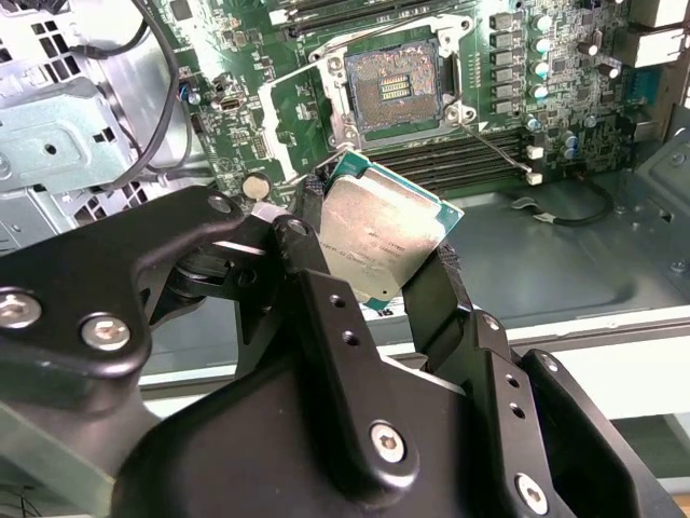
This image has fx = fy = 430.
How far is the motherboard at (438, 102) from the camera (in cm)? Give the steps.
Actual size ≈ 30.8 cm
Edge pixels: (187, 102), (654, 102)
Apparent size = 654 − 187 = 467 px
Distance = focal length × actual size / apparent size = 430 × 30.8 / 467 = 28.4 cm
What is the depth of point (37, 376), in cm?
5.7
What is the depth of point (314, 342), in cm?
7.9
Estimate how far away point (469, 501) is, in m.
0.070
